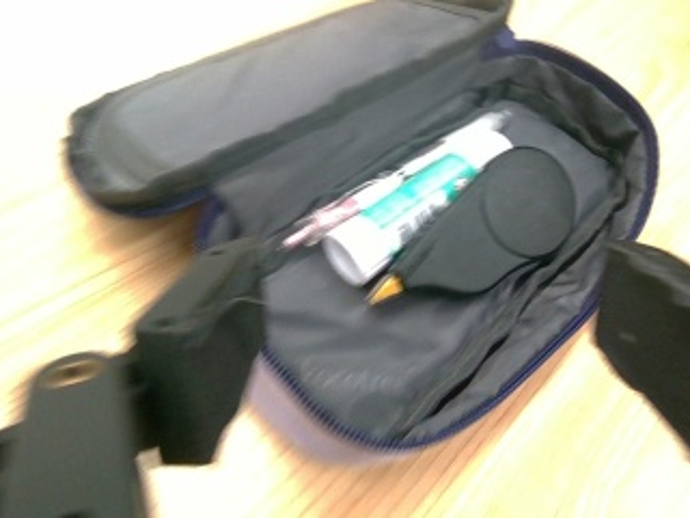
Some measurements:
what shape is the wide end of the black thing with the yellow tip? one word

round

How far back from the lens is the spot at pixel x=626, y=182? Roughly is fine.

22 cm

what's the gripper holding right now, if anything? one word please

nothing

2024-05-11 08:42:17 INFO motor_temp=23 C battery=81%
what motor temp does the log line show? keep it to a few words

23 c

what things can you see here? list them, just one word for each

case, tube, pen, tool, gripper, table

